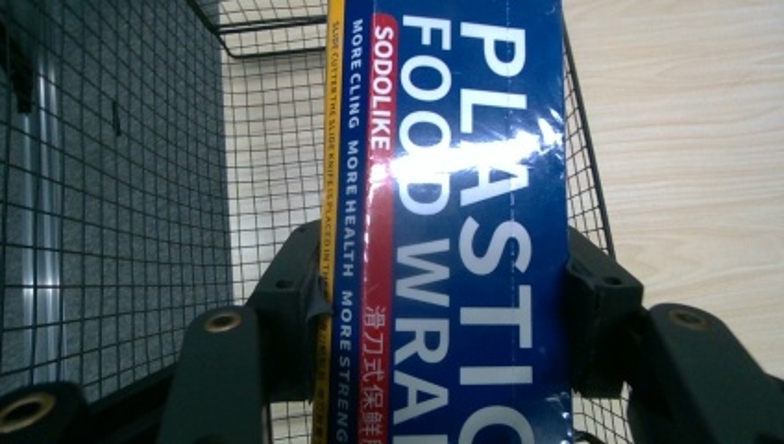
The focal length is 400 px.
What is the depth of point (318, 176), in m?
0.359
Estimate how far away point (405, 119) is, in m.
0.082
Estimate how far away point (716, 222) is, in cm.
36.1
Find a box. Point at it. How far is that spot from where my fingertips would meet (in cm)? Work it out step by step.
Where the fingertips would meet: at (426, 248), depth ~ 11.4 cm
Box: at (442, 350), depth ~ 7.7 cm
Forward = object depth - fingertip depth = 7.7 - 11.4 = -3.7 cm
Right of the fingertips ~ 0.0 cm
Down from the fingertips ~ 1.7 cm
Distance = sqrt(forward**2 + right**2 + down**2) = sqrt((-3.7)**2 + 0.0**2 + 1.7**2) = 4.1 cm
